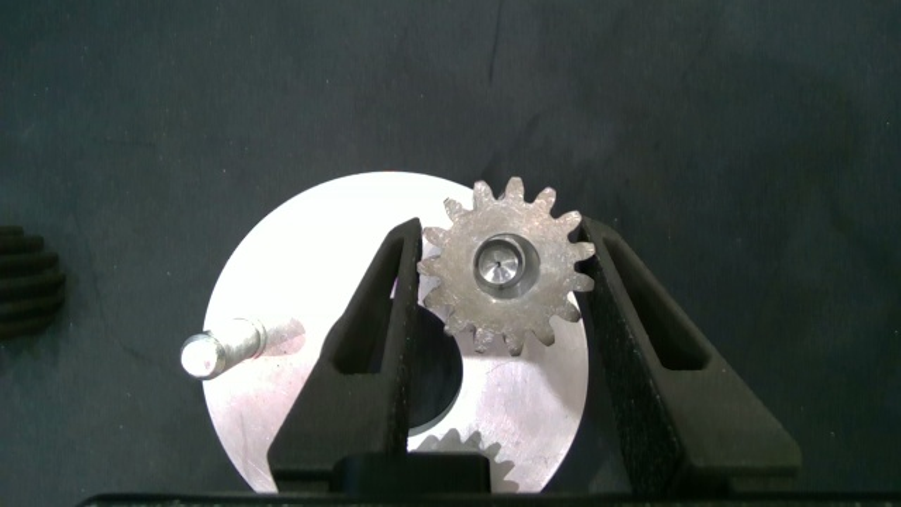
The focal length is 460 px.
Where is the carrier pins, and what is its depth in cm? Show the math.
Location: (240, 342)
Endpoints: (183, 367), (262, 327)
Apparent size = √((262 − 183)² + (367 − 327)²) = 89 px
Physical size ≈ 2.9 cm
Depth = focal length × physical size ÷ apparent size = 460 × 2.9 ÷ 89 = 15.0 cm
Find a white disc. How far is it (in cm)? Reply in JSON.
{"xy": [254, 409], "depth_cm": 16.6}
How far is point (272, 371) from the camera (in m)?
0.165
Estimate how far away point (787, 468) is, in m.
0.063
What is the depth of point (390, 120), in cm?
16.0
